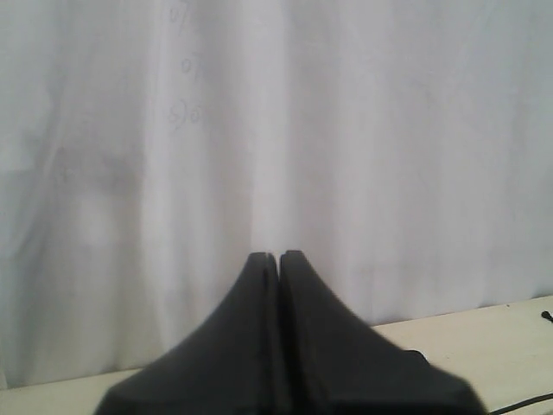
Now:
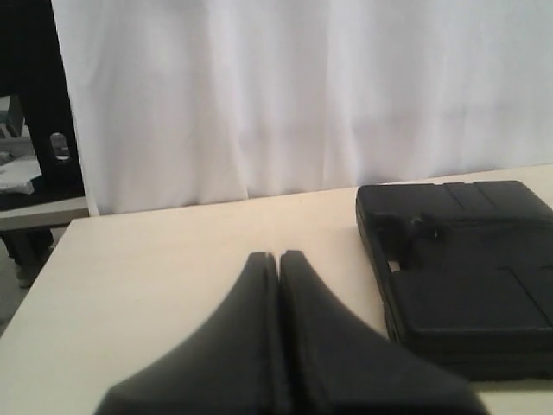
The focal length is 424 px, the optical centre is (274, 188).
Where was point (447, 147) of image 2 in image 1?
[360, 300]
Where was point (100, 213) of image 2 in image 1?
[9, 386]
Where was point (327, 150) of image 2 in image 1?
hidden
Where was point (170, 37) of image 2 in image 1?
[101, 214]
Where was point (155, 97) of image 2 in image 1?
[81, 267]
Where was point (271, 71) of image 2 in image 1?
[198, 240]
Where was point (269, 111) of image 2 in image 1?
[195, 275]
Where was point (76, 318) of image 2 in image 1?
out of view
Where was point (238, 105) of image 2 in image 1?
[165, 271]
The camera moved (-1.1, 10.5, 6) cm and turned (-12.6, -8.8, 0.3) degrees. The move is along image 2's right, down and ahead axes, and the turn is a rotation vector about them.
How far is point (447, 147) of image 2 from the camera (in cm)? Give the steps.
Same point in image 1: (360, 300)
Lens distortion: small
With the camera's turn undone = (360, 300) rotated by (12.6, 8.8, -0.3) degrees = (427, 206)
Shift in y = 206 − 147 = 59 px
Pixels from centre = 206 − 188 = 18 px
Depth = (focal length × move down − pixels from centre × move ahead) / shift = (424 × 10.5 − 18 × 6) / 59 = (4452 − 108) / 59 = 4344 / 59 = 73.6 cm
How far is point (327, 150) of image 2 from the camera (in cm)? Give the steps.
Same point in image 1: hidden, so can't triangulate
Depth by eye ≈ 69.2 cm
